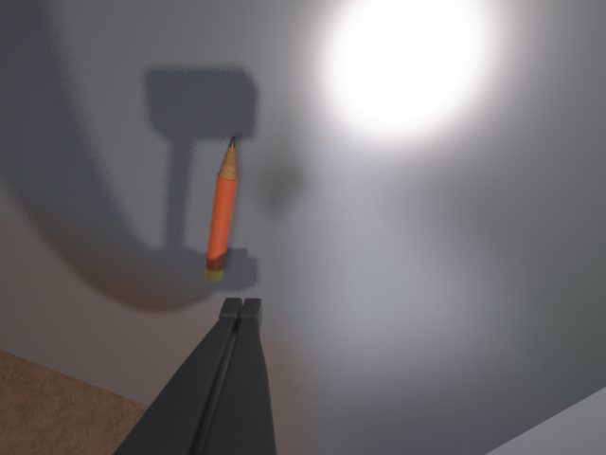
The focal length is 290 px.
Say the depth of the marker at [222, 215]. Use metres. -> About 0.205 metres
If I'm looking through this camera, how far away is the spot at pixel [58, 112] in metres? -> About 0.191 metres
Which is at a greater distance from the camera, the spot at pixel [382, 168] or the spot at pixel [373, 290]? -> The spot at pixel [373, 290]
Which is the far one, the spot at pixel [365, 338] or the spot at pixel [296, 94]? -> The spot at pixel [365, 338]
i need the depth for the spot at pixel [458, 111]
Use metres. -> About 0.184 metres
